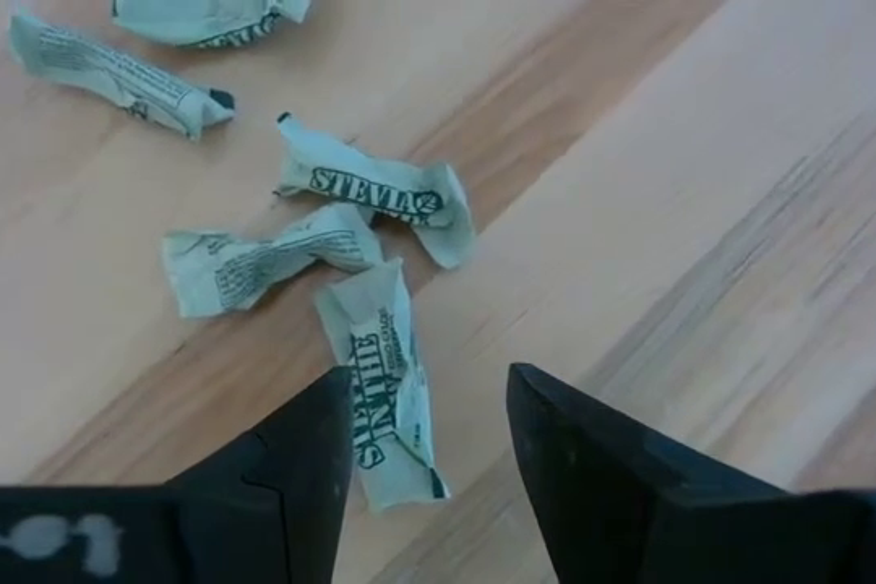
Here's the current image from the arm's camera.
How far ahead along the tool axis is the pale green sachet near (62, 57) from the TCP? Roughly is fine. Approximately 0.05 meters
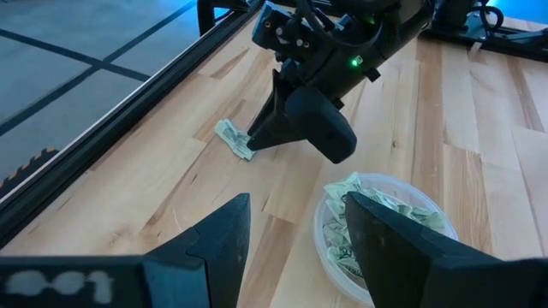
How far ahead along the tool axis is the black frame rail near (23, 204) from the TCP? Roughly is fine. Approximately 0.12 meters
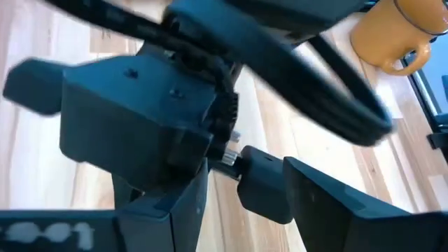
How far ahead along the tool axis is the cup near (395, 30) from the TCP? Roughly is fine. Approximately 0.29 meters
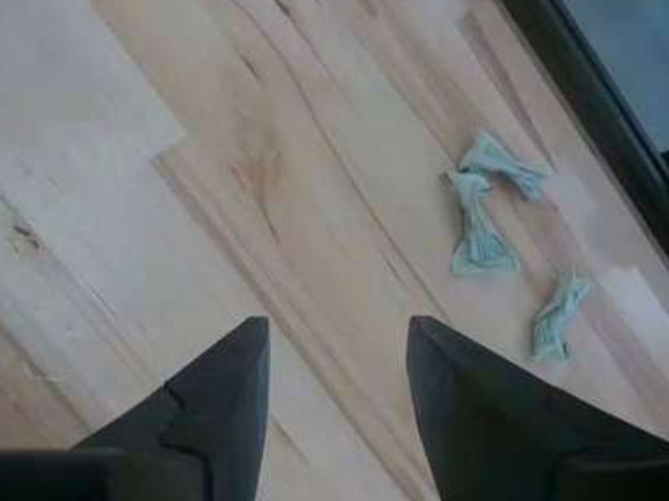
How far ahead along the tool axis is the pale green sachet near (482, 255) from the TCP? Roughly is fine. Approximately 0.16 meters
